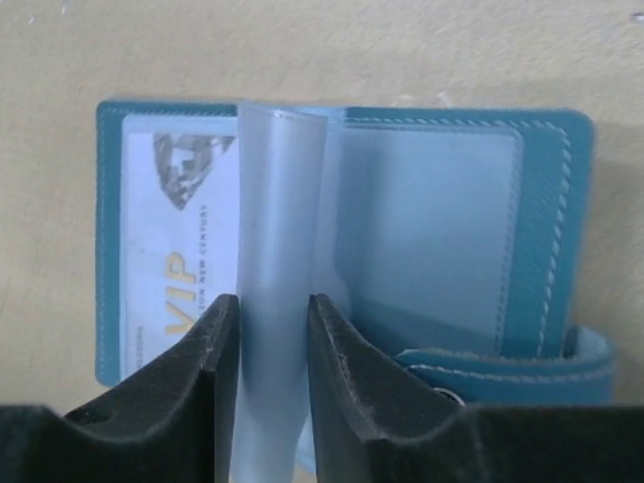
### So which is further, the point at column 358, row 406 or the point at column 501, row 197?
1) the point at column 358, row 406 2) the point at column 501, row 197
2

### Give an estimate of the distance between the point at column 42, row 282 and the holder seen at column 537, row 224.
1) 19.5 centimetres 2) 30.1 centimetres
1

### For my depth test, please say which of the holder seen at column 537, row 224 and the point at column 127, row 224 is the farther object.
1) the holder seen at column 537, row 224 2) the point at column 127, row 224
2

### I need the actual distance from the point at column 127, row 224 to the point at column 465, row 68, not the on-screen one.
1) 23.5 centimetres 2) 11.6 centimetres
2

